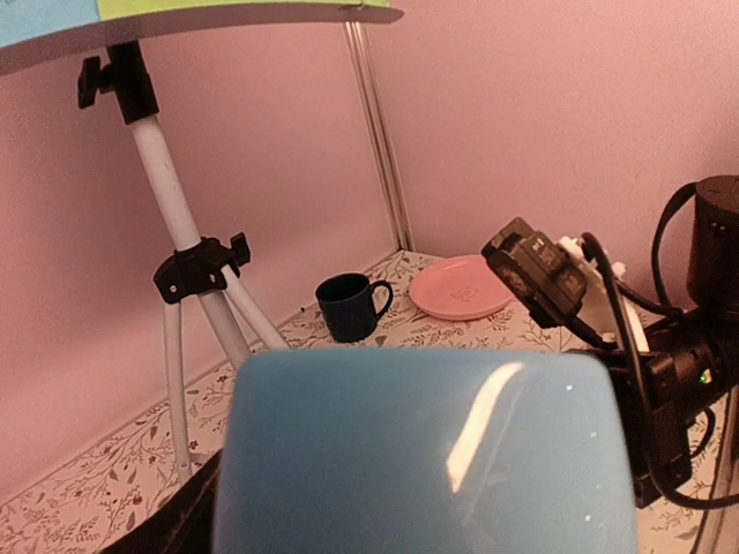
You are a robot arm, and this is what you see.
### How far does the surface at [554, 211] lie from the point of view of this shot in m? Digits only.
0.637

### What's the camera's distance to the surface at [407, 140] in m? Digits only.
0.816

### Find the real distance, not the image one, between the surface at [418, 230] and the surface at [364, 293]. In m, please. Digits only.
0.359

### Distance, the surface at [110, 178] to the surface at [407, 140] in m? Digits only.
0.589

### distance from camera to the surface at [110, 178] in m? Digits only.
0.509

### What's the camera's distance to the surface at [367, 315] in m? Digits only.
0.626

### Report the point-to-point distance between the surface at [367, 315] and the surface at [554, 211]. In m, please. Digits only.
0.375

